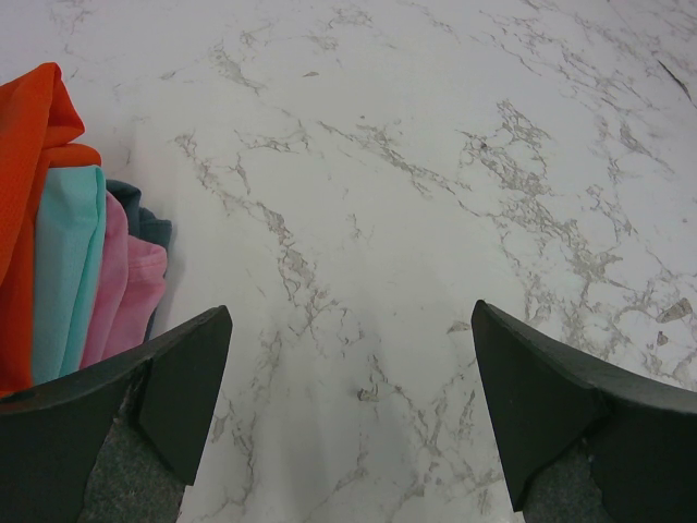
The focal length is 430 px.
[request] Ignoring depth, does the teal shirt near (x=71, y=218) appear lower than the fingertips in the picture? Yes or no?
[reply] no
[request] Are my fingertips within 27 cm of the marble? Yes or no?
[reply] yes
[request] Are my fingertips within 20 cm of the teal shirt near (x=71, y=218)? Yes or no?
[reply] yes
